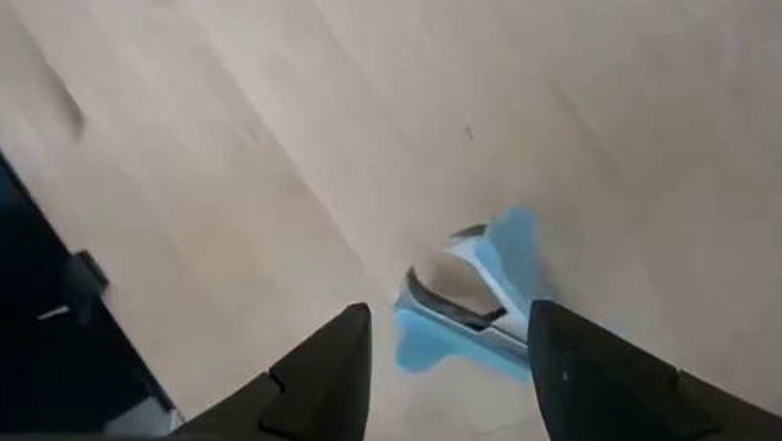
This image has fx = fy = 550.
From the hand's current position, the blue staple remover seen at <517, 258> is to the right.
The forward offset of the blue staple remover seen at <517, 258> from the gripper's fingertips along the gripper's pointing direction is 5 cm.
